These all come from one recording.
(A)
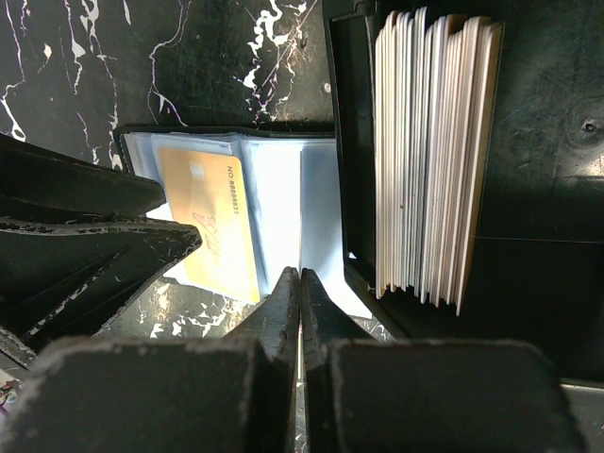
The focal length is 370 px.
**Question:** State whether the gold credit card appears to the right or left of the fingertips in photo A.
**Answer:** left

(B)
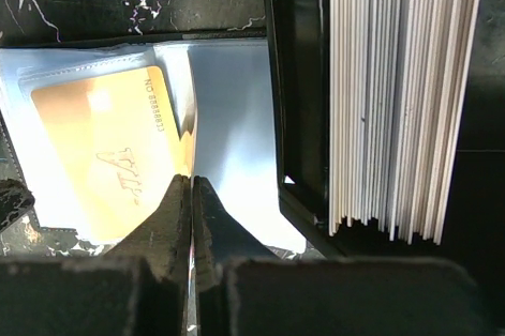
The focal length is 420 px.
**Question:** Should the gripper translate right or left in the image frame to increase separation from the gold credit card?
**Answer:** right

